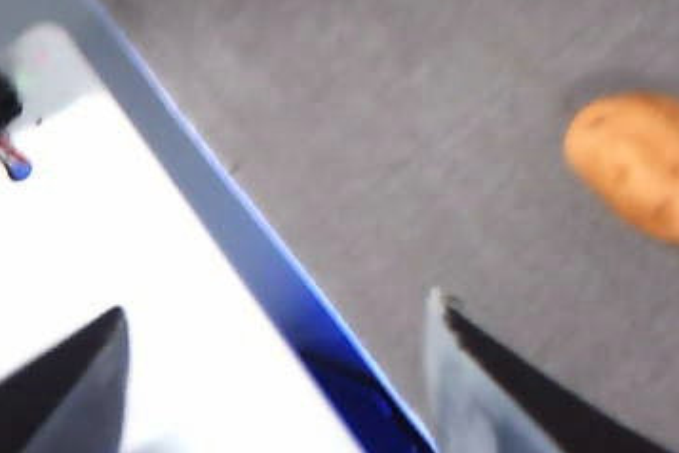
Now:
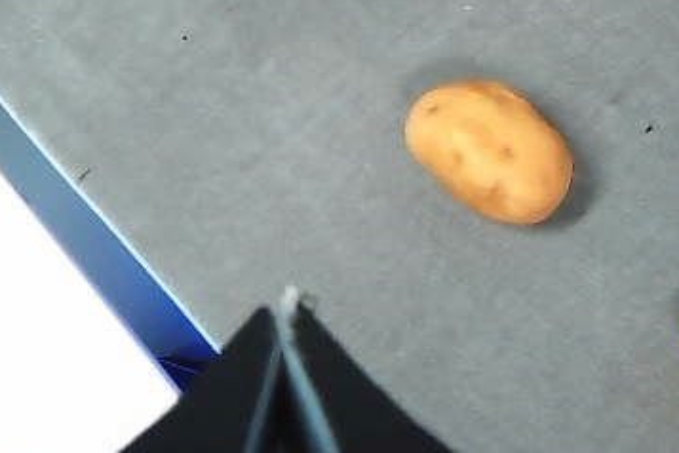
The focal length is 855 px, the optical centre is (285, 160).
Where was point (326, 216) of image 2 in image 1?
[476, 222]
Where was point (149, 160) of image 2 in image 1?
[300, 157]
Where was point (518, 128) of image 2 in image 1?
out of view
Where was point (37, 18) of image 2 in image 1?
[199, 16]
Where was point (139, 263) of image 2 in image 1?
[286, 256]
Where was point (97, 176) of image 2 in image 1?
[250, 168]
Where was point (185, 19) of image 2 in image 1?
[341, 22]
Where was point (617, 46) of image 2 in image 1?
out of view
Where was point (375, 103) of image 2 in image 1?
[532, 112]
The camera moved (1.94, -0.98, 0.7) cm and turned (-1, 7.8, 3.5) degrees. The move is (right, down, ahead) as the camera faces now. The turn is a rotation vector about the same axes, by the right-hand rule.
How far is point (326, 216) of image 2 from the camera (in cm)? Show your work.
Match in image 1: (476, 222)
Lens distortion: small
Without the rotation = (476, 222) rotated by (1, -7.8, -3.5) degrees = (359, 198)
Disparity in x = 359 − 326 = 33 px
Pixels from centre = 359 − 285 = 74 px
Depth = (focal length × move right − pixels from centre × move ahead) ÷ disparity = (855 × 1.94 − 74 × 0.7) ÷ 33 = (1658.7 − 51.8) ÷ 33 = 1606.9 ÷ 33 = 48.7 cm
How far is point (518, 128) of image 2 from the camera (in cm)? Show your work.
Match in image 1: out of view, so can't triangulate
Depth ≈ 42.8 cm
